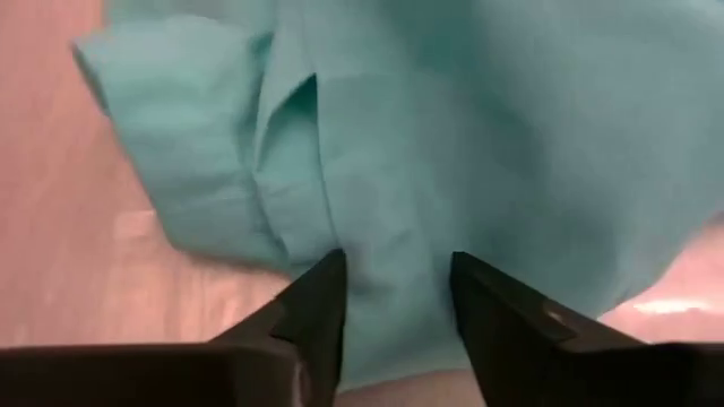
Is the spot at pixel 41,253 or is the spot at pixel 257,66 the farther one from the camera?
the spot at pixel 257,66
distance camera the turquoise garment @ 454,135
I need it in m.
0.123m
Work out how far the spot at pixel 337,310 is from the camera's viewpoint. I need it in m.
0.086m
